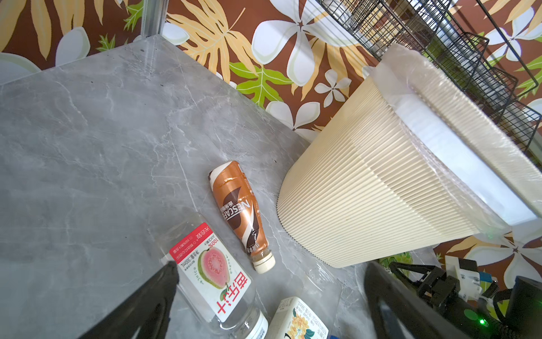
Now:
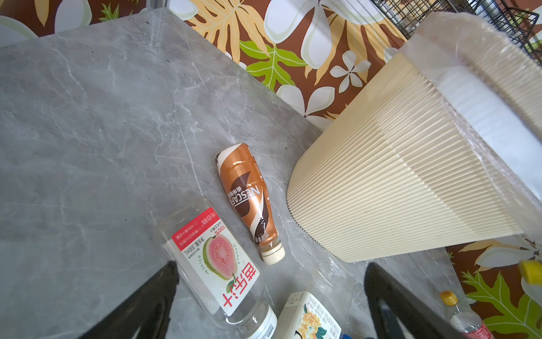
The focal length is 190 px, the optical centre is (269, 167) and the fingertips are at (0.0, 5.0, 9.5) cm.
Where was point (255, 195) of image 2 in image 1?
[246, 209]
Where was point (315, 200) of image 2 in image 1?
[302, 210]
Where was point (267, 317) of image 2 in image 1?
[258, 322]
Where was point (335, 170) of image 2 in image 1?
[318, 182]
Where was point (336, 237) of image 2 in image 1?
[324, 244]
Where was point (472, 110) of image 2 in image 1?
[423, 131]
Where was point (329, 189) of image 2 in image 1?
[314, 199]
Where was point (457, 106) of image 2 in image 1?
[411, 127]
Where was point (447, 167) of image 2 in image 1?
[411, 177]
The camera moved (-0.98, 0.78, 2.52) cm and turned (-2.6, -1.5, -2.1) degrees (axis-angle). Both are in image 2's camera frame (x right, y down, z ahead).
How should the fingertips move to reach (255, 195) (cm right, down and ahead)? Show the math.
In image 1: (246, 209)
Lens distortion: small
Without the rotation = (246, 209) rotated by (2.6, 1.5, 2.1) degrees = (250, 199)
Shift in x = 250 - 255 = -5 px, too small to triangulate
Depth by eye ≈ 25.7 cm
Right of the camera ≈ -1.9 cm
Down from the camera ≈ 3.6 cm
Offset = (right, down, depth) - fingertips = (-1.9, 3.6, 25.7) - (0.0, 5.0, 9.5) = (-1.9, -1.4, 16.2) cm
Is that point where the fingertips would close? no
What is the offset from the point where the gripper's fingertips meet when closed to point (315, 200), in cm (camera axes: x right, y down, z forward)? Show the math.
In image 1: (302, 210)
Lens distortion: small, but non-square pixels can throw off triangulation
Depth by eye ≈ 30.4 cm
Right of the camera ≈ 7.3 cm
Down from the camera ≈ 4.9 cm
Offset = (right, down, depth) - fingertips = (7.3, 4.9, 30.4) - (0.0, 5.0, 9.5) = (7.3, -0.1, 20.9) cm
Is that point where the fingertips would close? no
